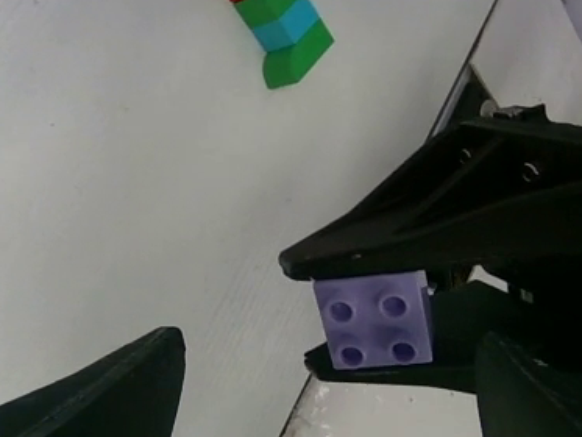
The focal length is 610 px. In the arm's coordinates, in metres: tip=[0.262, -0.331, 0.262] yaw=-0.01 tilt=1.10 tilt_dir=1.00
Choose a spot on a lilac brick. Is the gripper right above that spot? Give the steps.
Lilac brick: pixel (376, 317)
Where the gripper would land: (13, 297)
Gap right in the image: about 0.033 m
Gap up in the image: about 0.003 m
Image right, in the arm's axes = (cos(yaw), sin(yaw)) = (cos(-0.01), sin(-0.01)) = (1.000, -0.010)
Image up, in the arm's axes = (-sin(yaw), cos(yaw)) = (0.010, 1.000)
Move = gap right * image right + gap up * image up = 0.033 * (1.000, -0.010) + 0.003 * (0.010, 1.000) = (0.033, 0.003) m
New position = tip + move = (0.262, -0.331) + (0.033, 0.003) = (0.295, -0.328) m
Length of the move = sqrt(0.033^2 + 0.003^2) = 0.033 m
Lined up (within 0.02 m)? 0.033 >= 0.02, so no
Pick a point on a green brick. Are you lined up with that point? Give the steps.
Green brick: pixel (258, 10)
Where the gripper would land: (13, 297)
Gap right in the image: about 0.137 m
Gap up in the image: about 0.179 m
Image right, in the arm's axes = (cos(yaw), sin(yaw)) = (cos(-0.01), sin(-0.01)) = (1.000, -0.010)
Image up, in the arm's axes = (-sin(yaw), cos(yaw)) = (0.010, 1.000)
Move = gap right * image right + gap up * image up = 0.137 * (1.000, -0.010) + 0.179 * (0.010, 1.000) = (0.139, 0.178) m
New position = tip + move = (0.262, -0.331) + (0.139, 0.178) = (0.401, -0.153) m
Length of the move = sqrt(0.139^2 + 0.178^2) = 0.226 m
Lined up (within 0.02 m)? 0.226 >= 0.02, so no
